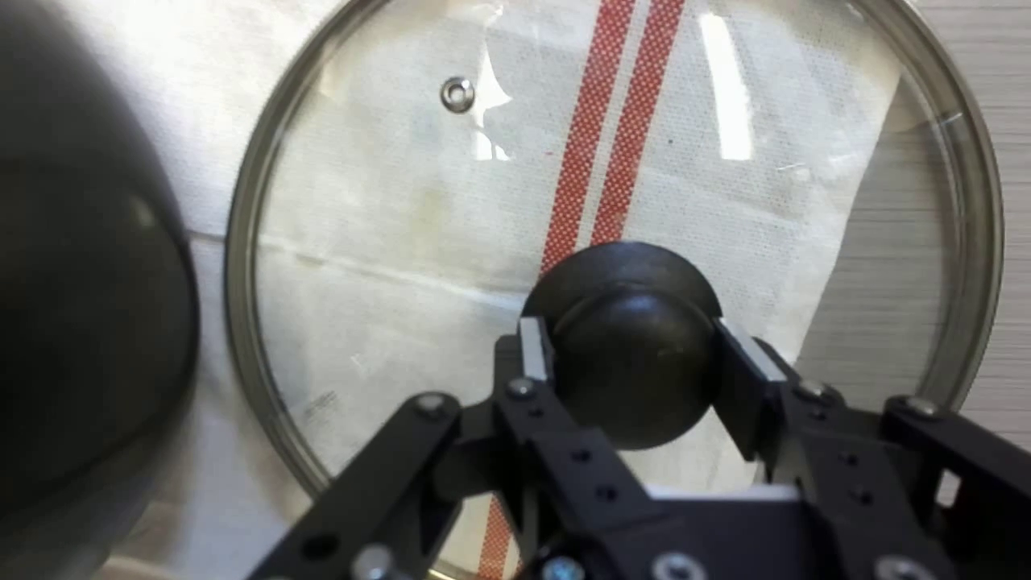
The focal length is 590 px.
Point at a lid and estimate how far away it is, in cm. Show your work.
Pixel: (499, 134)
Endpoints: (227, 260), (992, 156)
Size in the image = √((992 - 227)² + (260 - 156)²) = 772 px
Actual size ≈ 25.7 cm
Distance = focal length · actual size / size in the image = 590 · 25.7 / 772 = 19.6 cm
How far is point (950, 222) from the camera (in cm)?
20.4
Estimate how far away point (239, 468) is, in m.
0.234
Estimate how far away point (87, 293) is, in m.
0.148
